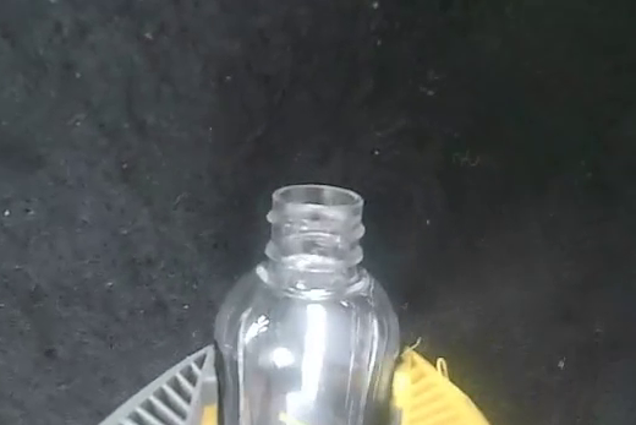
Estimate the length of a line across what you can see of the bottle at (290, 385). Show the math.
Physical span ≈ 3.6 cm
Edges: (220, 384), (389, 388)
Span in the image = √((389 - 220)² + (388 - 384)²) = 169 px
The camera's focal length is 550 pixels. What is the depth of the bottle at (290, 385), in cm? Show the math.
Depth = focal length × physical span / span in the image = 550 × 3.6 / 169 = 11.7 cm
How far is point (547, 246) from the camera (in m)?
0.135
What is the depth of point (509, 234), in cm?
13.3
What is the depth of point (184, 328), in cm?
14.3
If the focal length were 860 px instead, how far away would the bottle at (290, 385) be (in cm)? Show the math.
Depth = focal length × physical span / span in the image = 860 × 3.6 / 169 = 18.3 cm
